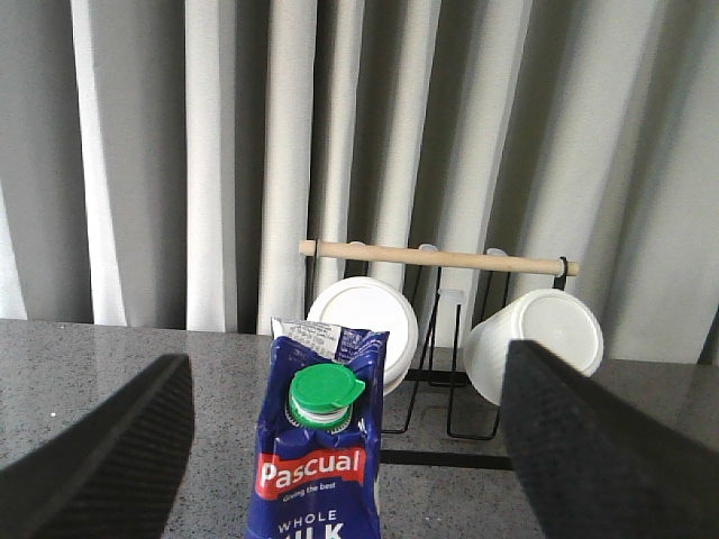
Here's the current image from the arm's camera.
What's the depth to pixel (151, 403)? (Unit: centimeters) 8.7
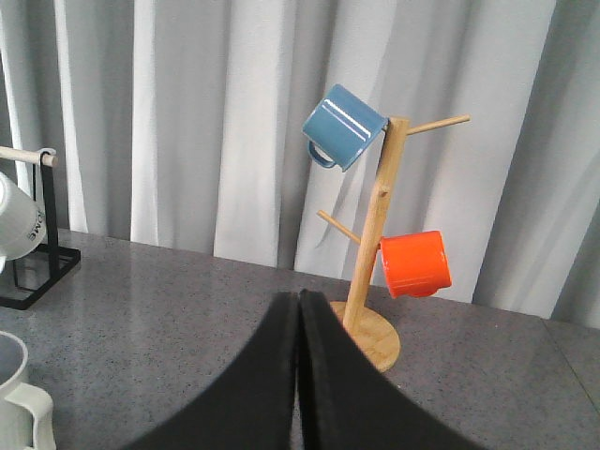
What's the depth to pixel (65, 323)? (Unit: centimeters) 55.1
